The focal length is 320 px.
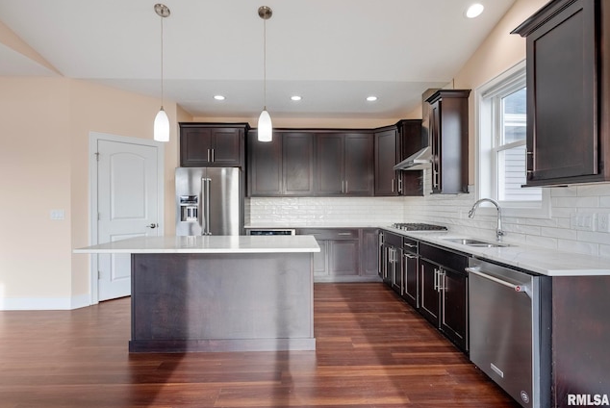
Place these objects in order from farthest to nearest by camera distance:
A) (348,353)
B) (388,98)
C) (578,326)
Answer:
(388,98) → (348,353) → (578,326)

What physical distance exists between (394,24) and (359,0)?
18.1 inches

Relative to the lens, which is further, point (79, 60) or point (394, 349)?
point (79, 60)

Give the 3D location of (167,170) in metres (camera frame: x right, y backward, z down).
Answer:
(-1.94, -4.51, -0.47)

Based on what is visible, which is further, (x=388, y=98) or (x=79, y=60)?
(x=388, y=98)

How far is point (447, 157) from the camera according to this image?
11.4ft

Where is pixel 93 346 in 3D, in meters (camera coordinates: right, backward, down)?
(-1.82, -2.75, 1.23)

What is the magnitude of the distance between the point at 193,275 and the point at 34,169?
265cm

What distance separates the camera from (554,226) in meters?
2.36

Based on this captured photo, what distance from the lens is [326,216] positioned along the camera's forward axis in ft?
17.8

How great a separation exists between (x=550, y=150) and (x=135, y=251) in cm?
288

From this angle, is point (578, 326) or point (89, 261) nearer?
point (578, 326)

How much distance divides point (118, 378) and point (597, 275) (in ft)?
9.95

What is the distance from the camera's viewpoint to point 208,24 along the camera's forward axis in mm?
3081

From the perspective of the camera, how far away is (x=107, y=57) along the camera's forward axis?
348cm

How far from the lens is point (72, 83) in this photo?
377 centimetres

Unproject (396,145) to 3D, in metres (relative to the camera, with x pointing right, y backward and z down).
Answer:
(1.43, -4.93, -0.90)

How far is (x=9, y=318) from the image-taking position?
343 centimetres

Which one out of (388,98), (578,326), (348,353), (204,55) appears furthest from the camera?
(388,98)

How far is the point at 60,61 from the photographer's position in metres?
3.50

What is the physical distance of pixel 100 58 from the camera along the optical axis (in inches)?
137

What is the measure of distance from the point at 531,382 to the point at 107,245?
9.72ft

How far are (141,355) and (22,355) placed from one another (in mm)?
977
